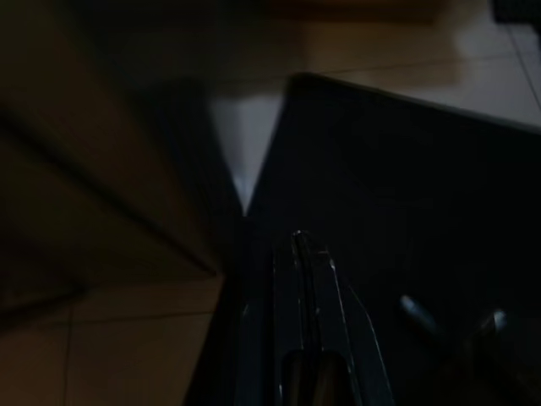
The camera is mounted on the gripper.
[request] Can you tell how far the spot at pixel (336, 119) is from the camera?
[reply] Roughly 853mm
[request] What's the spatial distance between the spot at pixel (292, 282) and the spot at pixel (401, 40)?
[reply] Roughly 1000mm
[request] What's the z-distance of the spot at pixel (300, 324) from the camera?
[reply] Roughly 70mm
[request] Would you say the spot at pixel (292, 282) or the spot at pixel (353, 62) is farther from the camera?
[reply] The spot at pixel (353, 62)
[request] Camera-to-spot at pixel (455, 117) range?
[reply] Roughly 856mm
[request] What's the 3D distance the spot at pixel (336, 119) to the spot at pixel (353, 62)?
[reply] Roughly 181mm
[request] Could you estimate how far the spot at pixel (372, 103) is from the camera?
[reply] Roughly 872mm
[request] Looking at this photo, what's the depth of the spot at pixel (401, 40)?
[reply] Roughly 905mm
